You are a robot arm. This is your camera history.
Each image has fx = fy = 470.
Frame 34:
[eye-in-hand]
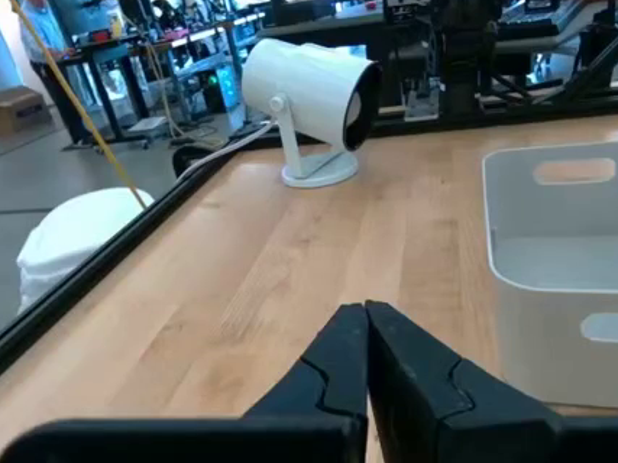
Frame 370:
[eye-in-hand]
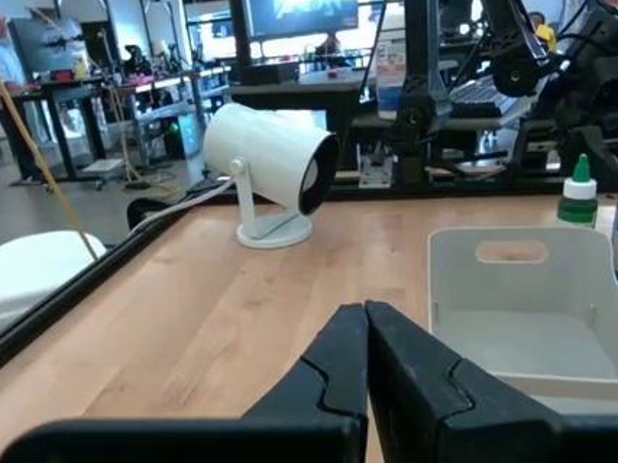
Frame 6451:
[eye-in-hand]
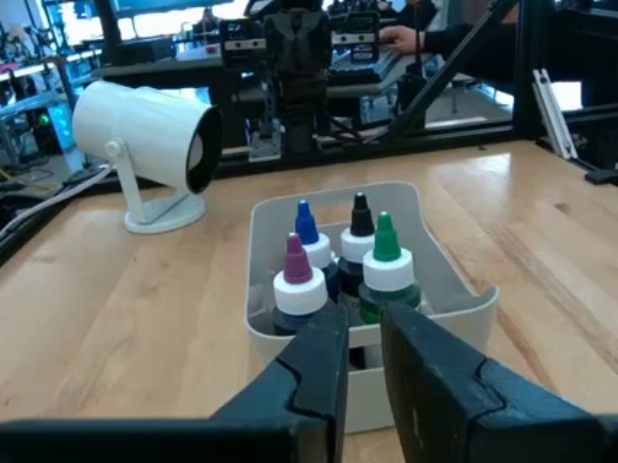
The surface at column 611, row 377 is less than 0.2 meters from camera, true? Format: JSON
{"result": false}
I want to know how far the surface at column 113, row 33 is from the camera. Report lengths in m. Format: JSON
{"result_m": 1.19}
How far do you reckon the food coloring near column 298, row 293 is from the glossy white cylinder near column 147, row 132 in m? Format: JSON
{"result_m": 0.37}
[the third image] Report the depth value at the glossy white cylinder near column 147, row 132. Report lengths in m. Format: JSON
{"result_m": 0.53}
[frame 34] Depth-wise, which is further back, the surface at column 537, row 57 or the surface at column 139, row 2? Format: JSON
{"result": "surface at column 139, row 2"}
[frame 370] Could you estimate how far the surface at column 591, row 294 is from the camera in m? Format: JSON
{"result_m": 0.37}
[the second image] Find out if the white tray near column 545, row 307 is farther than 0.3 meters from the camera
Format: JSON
{"result": true}
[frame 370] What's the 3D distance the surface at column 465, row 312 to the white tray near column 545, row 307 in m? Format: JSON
{"result_m": 0.07}
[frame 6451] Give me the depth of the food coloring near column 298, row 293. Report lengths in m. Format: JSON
{"result_m": 0.24}
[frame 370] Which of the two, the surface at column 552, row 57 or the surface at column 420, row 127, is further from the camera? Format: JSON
{"result": "surface at column 420, row 127"}
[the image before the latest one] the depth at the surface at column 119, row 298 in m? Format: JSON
{"result_m": 0.53}
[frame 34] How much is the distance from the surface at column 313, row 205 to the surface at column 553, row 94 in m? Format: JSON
{"result_m": 0.41}
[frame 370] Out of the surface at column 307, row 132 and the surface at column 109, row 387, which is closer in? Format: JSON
{"result": "surface at column 109, row 387"}
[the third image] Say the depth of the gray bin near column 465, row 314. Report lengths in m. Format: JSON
{"result_m": 0.25}
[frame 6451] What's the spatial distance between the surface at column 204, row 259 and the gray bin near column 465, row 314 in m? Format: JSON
{"result_m": 0.33}
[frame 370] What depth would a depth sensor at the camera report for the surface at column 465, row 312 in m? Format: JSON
{"result_m": 0.41}
